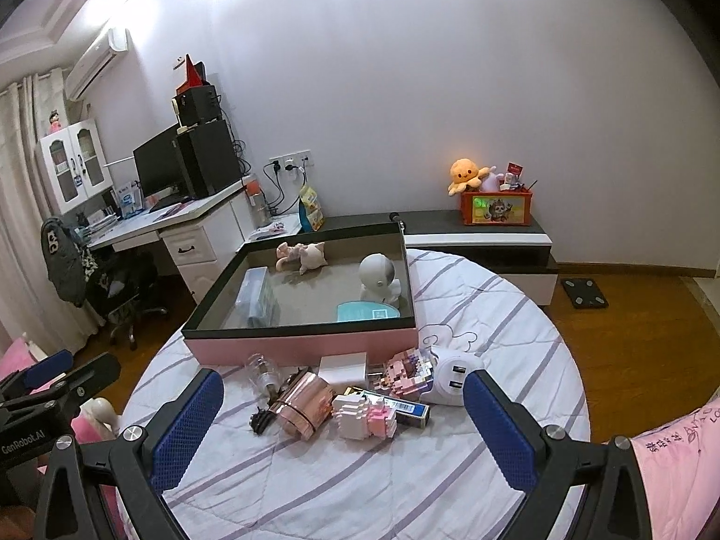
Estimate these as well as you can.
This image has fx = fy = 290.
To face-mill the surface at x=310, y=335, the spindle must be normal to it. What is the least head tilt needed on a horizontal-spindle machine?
Approx. 9°.
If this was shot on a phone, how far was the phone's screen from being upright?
Approx. 31°.
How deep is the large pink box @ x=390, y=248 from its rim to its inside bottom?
Approx. 51 millimetres.
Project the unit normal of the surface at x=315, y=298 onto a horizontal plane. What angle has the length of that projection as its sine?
Approx. 1°.
